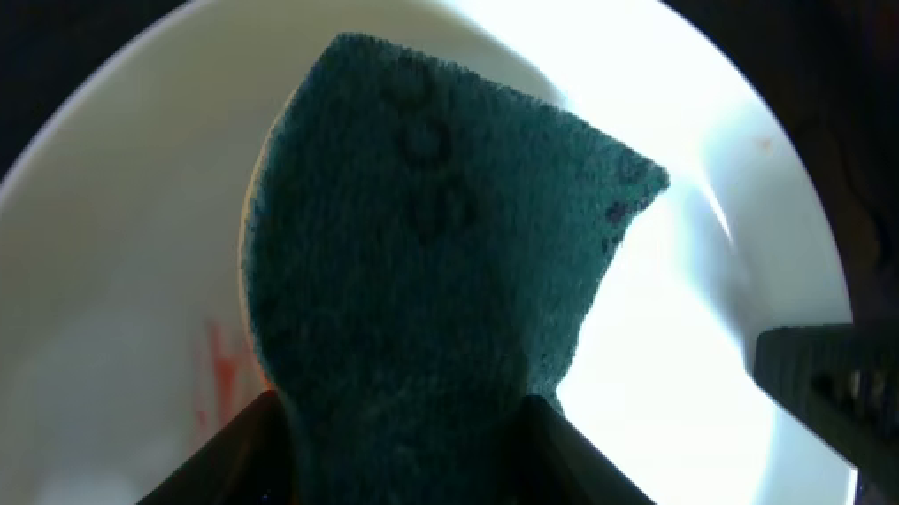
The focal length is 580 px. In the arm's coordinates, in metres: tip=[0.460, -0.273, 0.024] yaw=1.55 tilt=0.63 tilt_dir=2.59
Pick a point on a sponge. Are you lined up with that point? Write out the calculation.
Sponge: at (434, 256)
Spot straight below the gripper: (397, 425)
Error right in the image ≈ -0.001 m
Error up in the image ≈ 0.028 m
Image right, in the arm's axes = (cos(yaw), sin(yaw)) = (cos(1.55), sin(1.55)) = (0.021, 1.000)
Image up, in the arm's axes = (-sin(yaw), cos(yaw)) = (-1.000, 0.021)
Move = error right × image right + error up × image up = -0.001 × (0.021, 1.000) + 0.028 × (-1.000, 0.021) = (-0.028, 0.000) m
New position = tip + move = (0.460, -0.273) + (-0.028, 0.000) = (0.432, -0.273) m
Distance to move = √((-0.028)² + 0.000²) = 0.028 m
Lined up (within 0.02 m)? 0.028 ≥ 0.02, so no
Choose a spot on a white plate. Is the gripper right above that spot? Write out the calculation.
White plate: at (62, 307)
Spot straight below the gripper: (397, 425)
Error right in the image ≈ -0.054 m
Error up in the image ≈ 0.019 m
Image right, in the arm's axes = (cos(yaw), sin(yaw)) = (cos(1.55), sin(1.55)) = (0.021, 1.000)
Image up, in the arm's axes = (-sin(yaw), cos(yaw)) = (-1.000, 0.021)
Move = error right × image right + error up × image up = -0.054 × (0.021, 1.000) + 0.019 × (-1.000, 0.021) = (-0.020, -0.054) m
New position = tip + move = (0.460, -0.273) + (-0.020, -0.054) = (0.440, -0.327) m
Distance to move = √((-0.020)² + (-0.054)²) = 0.058 m
Lined up (within 0.02 m)? 0.058 ≥ 0.02, so no
